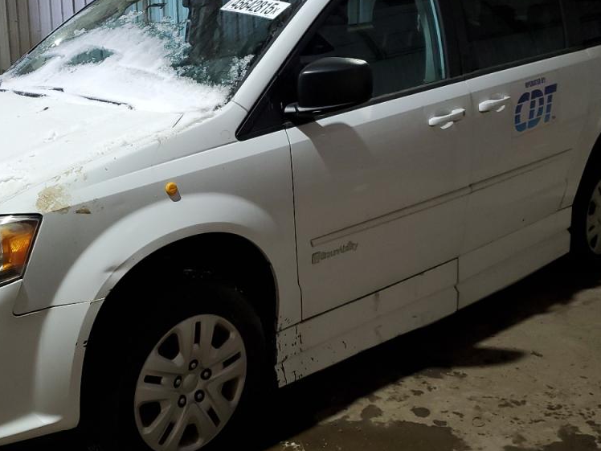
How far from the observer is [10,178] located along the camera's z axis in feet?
7.18

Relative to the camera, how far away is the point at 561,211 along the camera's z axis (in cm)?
396

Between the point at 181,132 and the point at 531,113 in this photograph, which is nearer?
the point at 181,132

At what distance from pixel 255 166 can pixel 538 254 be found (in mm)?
1887

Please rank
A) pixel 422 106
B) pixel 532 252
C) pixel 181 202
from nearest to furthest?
pixel 181 202 < pixel 422 106 < pixel 532 252

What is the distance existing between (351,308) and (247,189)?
71 centimetres

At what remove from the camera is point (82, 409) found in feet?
7.57

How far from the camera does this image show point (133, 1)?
3336 mm

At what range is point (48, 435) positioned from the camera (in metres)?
2.27

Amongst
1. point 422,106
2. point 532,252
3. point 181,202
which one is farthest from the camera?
point 532,252

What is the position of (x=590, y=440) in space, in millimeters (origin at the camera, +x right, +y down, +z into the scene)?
(1010, 754, 2909)

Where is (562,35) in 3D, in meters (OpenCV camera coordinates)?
(1.21, -0.88, 3.76)

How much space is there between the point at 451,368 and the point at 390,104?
119cm

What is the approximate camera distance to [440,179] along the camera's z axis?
3.14 meters

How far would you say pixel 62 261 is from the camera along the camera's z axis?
2.12m

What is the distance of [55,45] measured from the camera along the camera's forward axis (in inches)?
133

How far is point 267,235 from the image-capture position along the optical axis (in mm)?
2564

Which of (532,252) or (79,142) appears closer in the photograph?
(79,142)

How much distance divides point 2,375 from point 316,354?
117 centimetres

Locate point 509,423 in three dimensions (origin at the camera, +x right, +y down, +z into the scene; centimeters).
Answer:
(76, 73, 301)

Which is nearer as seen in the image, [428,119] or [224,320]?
[224,320]

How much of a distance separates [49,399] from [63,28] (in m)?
1.95

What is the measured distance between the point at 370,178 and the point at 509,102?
881 millimetres
